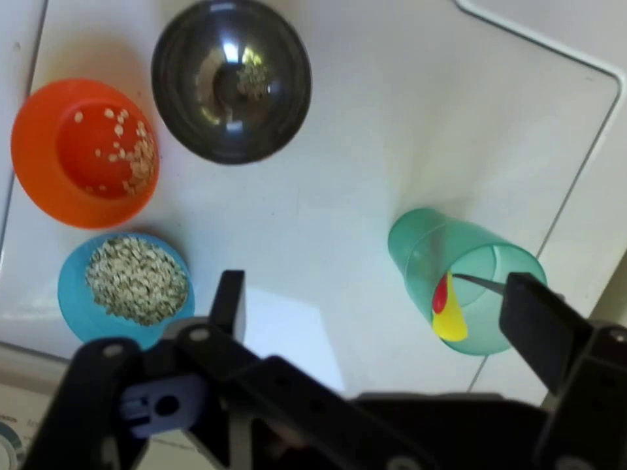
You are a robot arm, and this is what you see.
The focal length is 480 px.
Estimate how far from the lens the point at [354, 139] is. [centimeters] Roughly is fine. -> 44 cm
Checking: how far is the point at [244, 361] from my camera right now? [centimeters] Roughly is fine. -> 10 cm
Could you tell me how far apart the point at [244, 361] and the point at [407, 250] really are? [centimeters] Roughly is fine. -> 32 cm
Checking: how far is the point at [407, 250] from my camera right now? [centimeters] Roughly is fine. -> 41 cm
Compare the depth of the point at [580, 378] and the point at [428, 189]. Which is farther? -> the point at [428, 189]
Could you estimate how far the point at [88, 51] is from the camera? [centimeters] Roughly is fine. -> 40 cm
